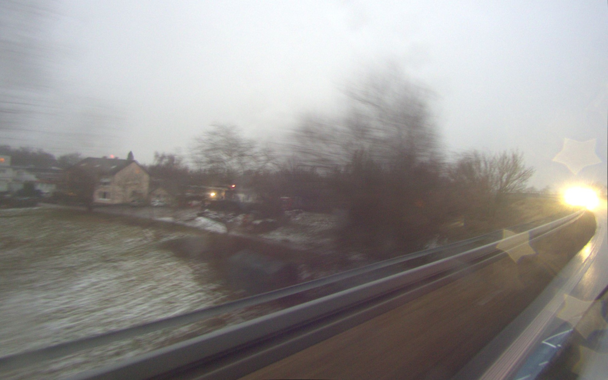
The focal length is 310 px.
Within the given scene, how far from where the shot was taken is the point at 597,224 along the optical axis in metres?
14.2

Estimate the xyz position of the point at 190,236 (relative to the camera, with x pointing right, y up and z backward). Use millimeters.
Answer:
(-14382, -6287, -41324)

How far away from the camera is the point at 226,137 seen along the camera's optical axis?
34.4 meters

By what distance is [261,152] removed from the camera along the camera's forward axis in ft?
30.8

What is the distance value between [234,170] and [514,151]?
27.7 m

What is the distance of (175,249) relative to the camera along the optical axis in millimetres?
32638

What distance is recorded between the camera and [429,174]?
9.64 meters

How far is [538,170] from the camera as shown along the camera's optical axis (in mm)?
26954

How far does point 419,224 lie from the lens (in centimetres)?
897

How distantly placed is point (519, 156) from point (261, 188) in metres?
27.1

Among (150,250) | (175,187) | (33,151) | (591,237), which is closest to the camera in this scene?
(33,151)

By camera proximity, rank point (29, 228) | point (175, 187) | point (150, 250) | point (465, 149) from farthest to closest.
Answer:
point (175, 187) > point (150, 250) > point (465, 149) > point (29, 228)

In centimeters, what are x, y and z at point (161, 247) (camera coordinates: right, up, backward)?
(-1465, -625, -3333)

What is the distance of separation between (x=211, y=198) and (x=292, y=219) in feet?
92.7

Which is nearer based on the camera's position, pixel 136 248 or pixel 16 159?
pixel 16 159

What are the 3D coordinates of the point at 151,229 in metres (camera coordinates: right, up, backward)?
(-20.59, -5.74, -43.65)

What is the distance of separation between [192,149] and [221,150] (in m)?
6.73

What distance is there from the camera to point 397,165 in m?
7.80

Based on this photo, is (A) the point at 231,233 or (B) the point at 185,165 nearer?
(A) the point at 231,233

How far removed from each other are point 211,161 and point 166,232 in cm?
1541

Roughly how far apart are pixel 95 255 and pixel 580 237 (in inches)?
1315

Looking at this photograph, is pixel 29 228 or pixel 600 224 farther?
pixel 600 224

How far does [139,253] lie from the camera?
1176 inches
